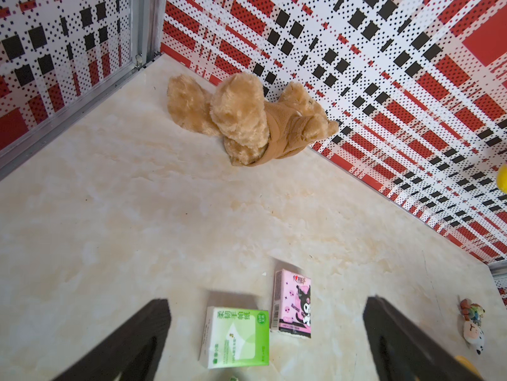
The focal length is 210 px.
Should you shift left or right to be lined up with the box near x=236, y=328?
left
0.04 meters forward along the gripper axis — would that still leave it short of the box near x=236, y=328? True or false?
true
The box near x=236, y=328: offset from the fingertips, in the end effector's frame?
0.033 meters left, then 0.158 meters down, then 0.088 meters forward
